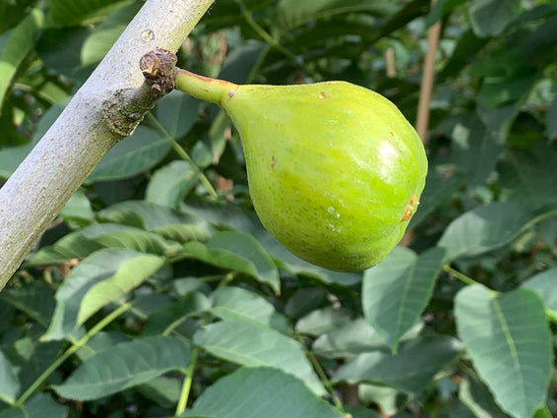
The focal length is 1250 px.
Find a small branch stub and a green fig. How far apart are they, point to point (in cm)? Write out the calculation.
Small branch stub: at (143, 94), depth ≈ 31.7 cm
Green fig: at (325, 166), depth ≈ 36.9 cm
Offset in the image plane ≈ 5.5 cm
Depth offset = 36.9 - 31.7 = 5.2 cm
Straight-line distance = √(offset in the image plane² + depth offset²) = √(5.5² + 5.2²) = 7.6 cm
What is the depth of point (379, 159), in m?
0.38
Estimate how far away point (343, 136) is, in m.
0.37
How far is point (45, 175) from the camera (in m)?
0.32
